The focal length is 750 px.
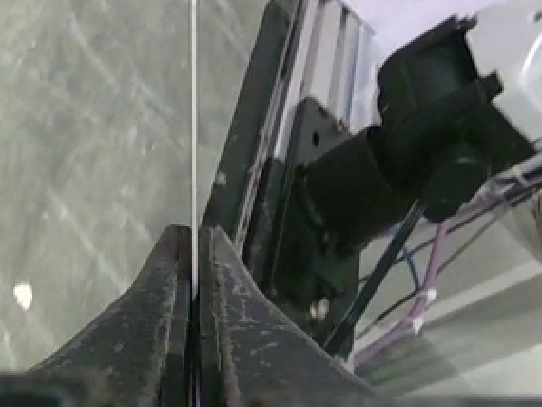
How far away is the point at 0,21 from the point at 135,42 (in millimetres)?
96

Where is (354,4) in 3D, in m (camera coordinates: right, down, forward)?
(0.081, -0.195, 0.727)

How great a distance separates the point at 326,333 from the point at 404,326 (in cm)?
10.1

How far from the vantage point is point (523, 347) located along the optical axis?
3.430 ft

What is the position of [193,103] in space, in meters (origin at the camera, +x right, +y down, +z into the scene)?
(-0.048, -0.061, 0.452)

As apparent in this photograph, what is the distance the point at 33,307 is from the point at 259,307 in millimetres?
232

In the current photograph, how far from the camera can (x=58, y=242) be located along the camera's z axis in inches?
13.21

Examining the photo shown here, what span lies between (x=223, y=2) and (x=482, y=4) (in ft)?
0.93

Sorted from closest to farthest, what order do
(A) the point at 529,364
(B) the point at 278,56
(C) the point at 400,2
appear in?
(B) the point at 278,56 → (C) the point at 400,2 → (A) the point at 529,364

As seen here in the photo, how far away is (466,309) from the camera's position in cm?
105.4

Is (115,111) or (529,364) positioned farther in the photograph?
(529,364)

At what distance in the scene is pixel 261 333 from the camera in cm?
9.3

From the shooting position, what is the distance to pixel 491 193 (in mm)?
794

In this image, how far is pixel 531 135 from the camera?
400 mm

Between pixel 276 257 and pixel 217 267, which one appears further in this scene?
pixel 276 257

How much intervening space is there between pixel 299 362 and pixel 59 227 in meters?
0.28

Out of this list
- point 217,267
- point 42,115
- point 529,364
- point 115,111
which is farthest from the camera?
point 529,364

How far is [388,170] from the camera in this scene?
441 mm

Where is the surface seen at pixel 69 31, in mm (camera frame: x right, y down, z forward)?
(-114, -98, 410)

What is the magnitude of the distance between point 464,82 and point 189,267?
31.7 centimetres

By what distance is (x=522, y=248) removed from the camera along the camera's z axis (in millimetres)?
845

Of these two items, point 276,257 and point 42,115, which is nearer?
point 42,115

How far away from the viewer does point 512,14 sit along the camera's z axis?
0.40 meters
